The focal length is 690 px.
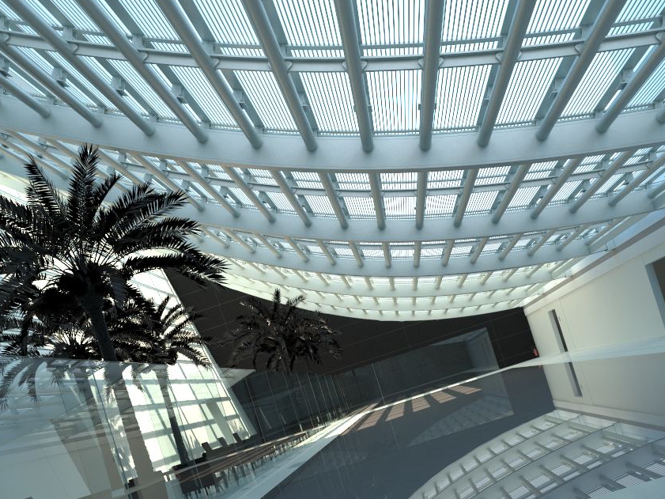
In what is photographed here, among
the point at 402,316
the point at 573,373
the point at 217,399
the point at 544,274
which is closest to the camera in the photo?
the point at 217,399

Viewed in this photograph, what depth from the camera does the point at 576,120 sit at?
12.0 metres

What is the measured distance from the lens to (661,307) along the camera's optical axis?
20951mm

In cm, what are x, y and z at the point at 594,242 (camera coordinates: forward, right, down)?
(2345, 877, -22)

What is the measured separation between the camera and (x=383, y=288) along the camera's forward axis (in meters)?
30.0

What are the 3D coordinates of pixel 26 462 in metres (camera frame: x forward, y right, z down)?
(6.81, -3.13, 2.15)

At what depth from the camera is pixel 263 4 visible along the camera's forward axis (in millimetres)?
8566

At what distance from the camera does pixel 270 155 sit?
12.3 meters

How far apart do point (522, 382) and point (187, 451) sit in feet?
41.8

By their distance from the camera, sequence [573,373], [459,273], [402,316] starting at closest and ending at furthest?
[573,373]
[459,273]
[402,316]

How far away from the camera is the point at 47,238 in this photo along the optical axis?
500 inches

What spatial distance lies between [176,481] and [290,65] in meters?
6.29

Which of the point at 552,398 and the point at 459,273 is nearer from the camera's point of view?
the point at 552,398

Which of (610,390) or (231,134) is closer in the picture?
(610,390)

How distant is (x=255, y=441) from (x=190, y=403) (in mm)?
4098

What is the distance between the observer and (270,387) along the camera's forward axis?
20.0 meters

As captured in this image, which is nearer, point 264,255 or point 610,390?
point 610,390

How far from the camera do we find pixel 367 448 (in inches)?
563

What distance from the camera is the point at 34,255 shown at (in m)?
11.4

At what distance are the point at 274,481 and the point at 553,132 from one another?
820 cm

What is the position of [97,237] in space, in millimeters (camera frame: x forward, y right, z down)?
(11947, -3954, -176)

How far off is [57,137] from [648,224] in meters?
15.7

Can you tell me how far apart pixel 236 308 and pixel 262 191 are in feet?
89.7
